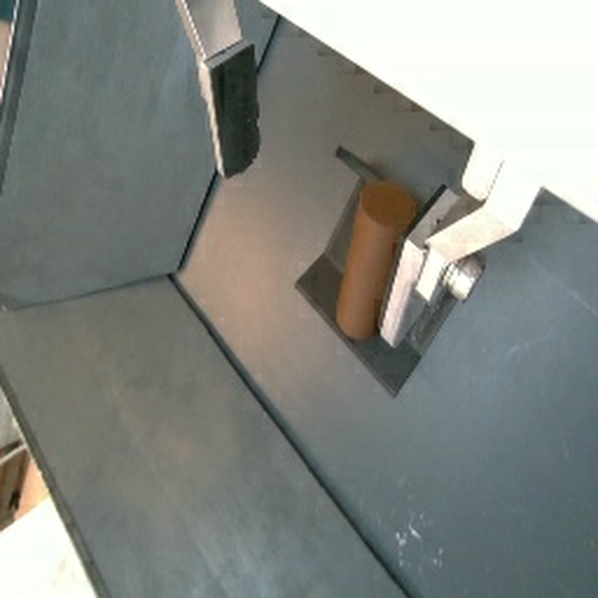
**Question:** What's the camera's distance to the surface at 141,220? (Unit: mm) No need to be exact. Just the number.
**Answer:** 438

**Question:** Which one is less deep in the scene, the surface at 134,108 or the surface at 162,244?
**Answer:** surface at 134,108

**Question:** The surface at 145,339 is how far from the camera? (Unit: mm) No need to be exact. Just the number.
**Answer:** 442

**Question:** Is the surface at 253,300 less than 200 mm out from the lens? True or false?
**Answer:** false

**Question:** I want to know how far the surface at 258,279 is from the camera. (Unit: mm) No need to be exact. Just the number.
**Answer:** 415

